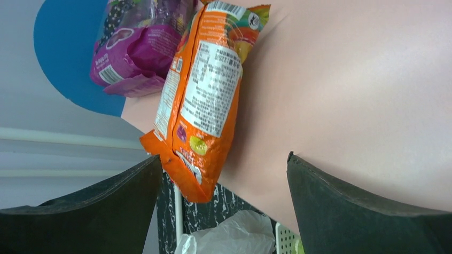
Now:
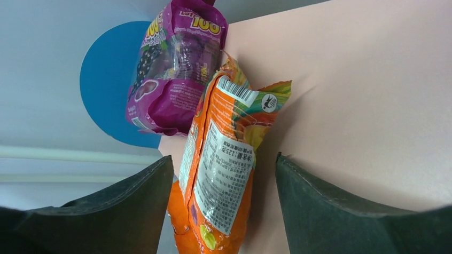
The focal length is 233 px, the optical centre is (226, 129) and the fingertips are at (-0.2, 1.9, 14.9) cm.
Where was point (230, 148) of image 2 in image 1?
[222, 55]
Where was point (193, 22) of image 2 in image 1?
out of view
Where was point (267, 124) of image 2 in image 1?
[251, 42]
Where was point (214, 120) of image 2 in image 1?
[204, 38]
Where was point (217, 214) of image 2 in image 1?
[209, 119]
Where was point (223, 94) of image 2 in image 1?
[214, 12]
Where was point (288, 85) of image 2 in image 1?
[267, 11]
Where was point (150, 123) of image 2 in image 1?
[129, 65]
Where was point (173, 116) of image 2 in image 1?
[151, 60]
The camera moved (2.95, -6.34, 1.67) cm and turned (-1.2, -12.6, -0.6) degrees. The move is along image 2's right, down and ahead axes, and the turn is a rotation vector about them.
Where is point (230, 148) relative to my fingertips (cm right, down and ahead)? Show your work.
Match in image 1: (222, 55)
Lens distortion: small
Corrected for the turn = (222, 55) rotated by (1.2, 12.6, 0.6) degrees = (275, 48)
Disparity in y = 48 - 148 = -100 px
Pixels from centre = 48 - 129 = -81 px
Depth = (focal length × move down - pixels from centre × move ahead) / disparity = (233 × (-6.34) - (-81) × 1.67) / (-100) = (-1477.22 - (-135.27)) / (-100) = -1341.95 / (-100) = 13.4 cm
Right of the camera = (x - centre x) × depth / focal length = (230 - 226) × 13.4 / 233 = 0.2 cm
Down from the camera = (y - centre y) × depth / focal length = (148 - 129) × 13.4 / 233 = 1.1 cm
Offset = (right, down, depth) - fingertips = (0.2, 1.1, 13.4) - (-0.2, 1.9, 14.9) = (0.4, -0.8, -1.5) cm
Between the fingers? maybe
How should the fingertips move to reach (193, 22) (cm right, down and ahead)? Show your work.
Match in image 1: out of view, so can't triangulate
Depth by eye ≈ 23.5 cm
Right of the camera ≈ -3.4 cm
Down from the camera ≈ -11.0 cm
Offset = (right, down, depth) - fingertips = (-3.4, -11.0, 23.5) - (-0.2, 1.9, 14.9) = (-3.2, -12.9, 8.6) cm
Between the fingers? no
